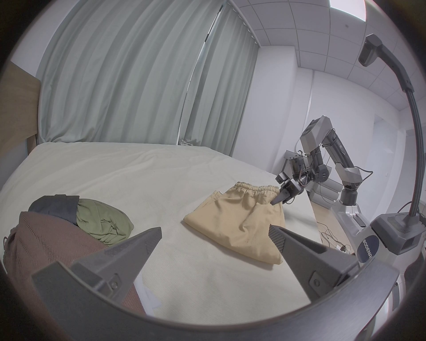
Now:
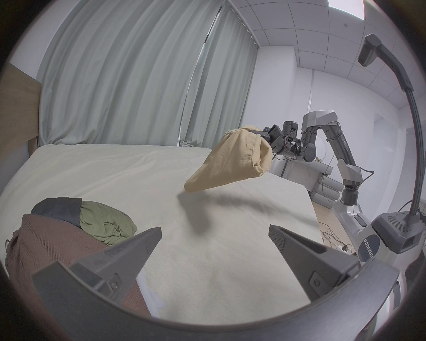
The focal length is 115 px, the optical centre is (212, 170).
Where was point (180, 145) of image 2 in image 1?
[179, 144]
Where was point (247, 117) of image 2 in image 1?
[246, 115]
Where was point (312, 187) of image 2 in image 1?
[310, 188]
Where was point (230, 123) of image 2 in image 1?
[230, 122]
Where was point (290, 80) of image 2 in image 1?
[290, 80]
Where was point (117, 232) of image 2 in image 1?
[114, 230]
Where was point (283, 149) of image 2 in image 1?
moved
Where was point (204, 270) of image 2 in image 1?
[201, 269]
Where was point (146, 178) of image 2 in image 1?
[144, 176]
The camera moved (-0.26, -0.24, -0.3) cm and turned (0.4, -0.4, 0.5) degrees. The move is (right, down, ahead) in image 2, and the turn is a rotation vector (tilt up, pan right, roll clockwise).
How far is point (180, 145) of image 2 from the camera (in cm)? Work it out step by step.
Match in image 1: (179, 144)
Lens distortion: small
Without the rotation = (179, 144) rotated by (-0.4, 0.4, -0.5) degrees = (180, 145)
Shift in x = 180 - 180 = 0 px, too small to triangulate
Estimated depth ≈ 144.5 cm
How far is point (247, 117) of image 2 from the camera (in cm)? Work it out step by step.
Match in image 1: (246, 115)
Lens distortion: too large to triangulate
Estimated depth ≈ 212.3 cm
